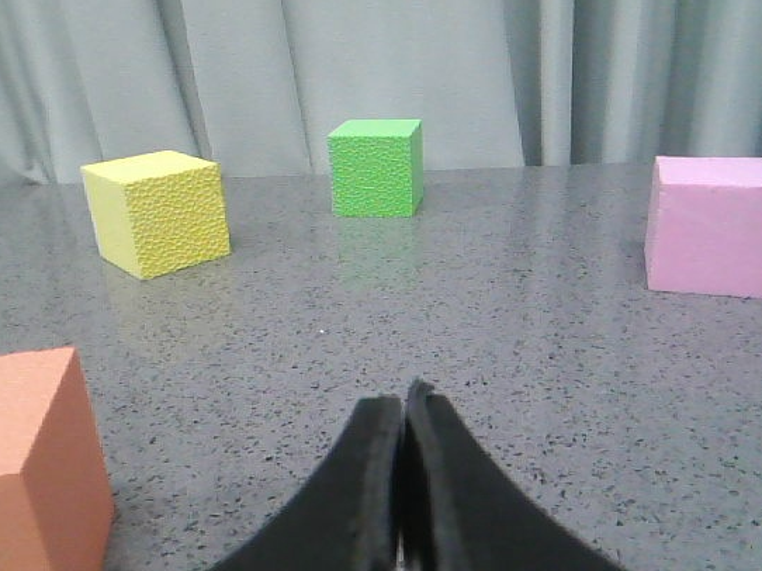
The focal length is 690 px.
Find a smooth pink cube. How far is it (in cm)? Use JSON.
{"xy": [720, 214], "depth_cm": 34.7}
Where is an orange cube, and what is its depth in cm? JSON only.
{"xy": [30, 488], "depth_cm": 15.8}
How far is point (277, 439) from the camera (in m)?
0.261
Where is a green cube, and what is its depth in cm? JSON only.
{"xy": [377, 154], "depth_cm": 48.9}
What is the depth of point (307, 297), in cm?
38.0
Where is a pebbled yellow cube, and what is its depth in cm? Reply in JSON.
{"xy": [155, 203], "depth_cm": 40.3}
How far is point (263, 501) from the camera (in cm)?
23.0
